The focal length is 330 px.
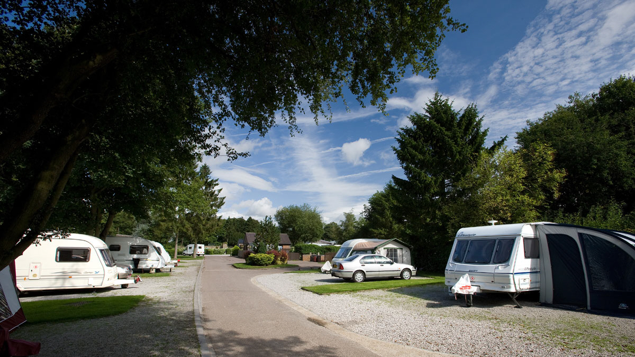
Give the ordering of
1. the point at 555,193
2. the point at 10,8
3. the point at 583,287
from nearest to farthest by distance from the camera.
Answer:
the point at 10,8 < the point at 583,287 < the point at 555,193

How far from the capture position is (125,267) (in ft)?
50.6

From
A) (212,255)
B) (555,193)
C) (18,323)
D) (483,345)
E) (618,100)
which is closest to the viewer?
(483,345)

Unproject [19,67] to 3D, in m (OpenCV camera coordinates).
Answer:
(-4.44, -1.65, 4.92)

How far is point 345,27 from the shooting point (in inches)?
235

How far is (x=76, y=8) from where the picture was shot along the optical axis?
5.04 meters

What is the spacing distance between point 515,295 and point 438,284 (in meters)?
6.09

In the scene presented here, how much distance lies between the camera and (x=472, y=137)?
84.9 feet

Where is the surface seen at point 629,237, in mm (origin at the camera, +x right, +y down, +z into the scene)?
(8613, 1622, 9133)

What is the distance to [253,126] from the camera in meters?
7.50

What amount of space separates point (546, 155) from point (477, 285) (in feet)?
52.1

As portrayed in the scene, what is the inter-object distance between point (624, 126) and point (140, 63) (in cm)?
3581

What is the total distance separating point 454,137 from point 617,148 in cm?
1200

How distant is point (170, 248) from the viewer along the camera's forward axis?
4347 cm

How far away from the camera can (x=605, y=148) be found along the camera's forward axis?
24.6 m

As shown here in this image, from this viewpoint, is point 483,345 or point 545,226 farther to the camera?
point 545,226

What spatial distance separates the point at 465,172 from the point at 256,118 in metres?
20.8

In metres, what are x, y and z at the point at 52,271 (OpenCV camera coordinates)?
(-10.35, 3.63, 12.90)

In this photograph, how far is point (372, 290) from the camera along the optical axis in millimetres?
13922

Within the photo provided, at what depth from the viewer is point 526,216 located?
19500 mm

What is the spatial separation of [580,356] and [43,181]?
844 centimetres

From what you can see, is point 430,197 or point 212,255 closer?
point 430,197

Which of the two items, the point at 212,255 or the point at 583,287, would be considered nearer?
the point at 583,287
